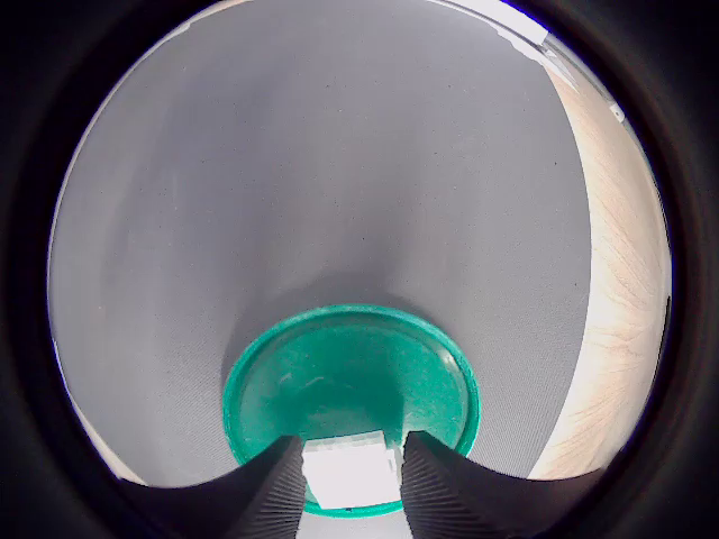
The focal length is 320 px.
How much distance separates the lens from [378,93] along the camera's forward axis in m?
0.102

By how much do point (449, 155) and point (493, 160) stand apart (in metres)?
0.020

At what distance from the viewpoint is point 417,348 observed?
0.308 feet

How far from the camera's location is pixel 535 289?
4.09 inches

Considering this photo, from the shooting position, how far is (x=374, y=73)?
10.3 cm

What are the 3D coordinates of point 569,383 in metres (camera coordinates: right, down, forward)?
(0.097, 0.049, 0.104)

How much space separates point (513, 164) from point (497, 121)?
0.022 meters

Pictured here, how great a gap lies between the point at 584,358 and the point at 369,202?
126 mm

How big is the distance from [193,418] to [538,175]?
170 mm

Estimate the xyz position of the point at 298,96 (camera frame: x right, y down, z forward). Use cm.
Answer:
(-2.5, -7.0, 9.9)

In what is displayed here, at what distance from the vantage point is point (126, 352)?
83mm

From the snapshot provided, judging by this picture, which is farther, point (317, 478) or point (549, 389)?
point (549, 389)

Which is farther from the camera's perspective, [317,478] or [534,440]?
[534,440]

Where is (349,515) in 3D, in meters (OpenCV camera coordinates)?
(-0.005, 0.092, 0.083)

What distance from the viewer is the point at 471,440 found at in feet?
0.300

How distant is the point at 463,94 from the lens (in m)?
0.107

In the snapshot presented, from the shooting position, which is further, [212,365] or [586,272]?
[586,272]

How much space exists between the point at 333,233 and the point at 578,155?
0.145m

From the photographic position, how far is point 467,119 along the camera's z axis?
0.106 metres

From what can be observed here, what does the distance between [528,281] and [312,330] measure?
7.9 centimetres

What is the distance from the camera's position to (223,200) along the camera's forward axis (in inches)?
3.66
